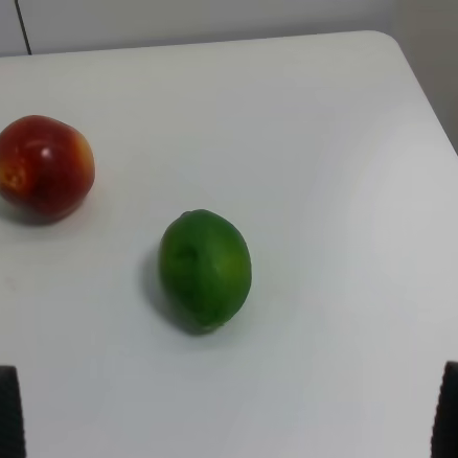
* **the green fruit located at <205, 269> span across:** 2.8 in.
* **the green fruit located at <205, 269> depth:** 16.6 in.
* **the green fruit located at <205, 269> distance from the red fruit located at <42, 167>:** 6.1 in.
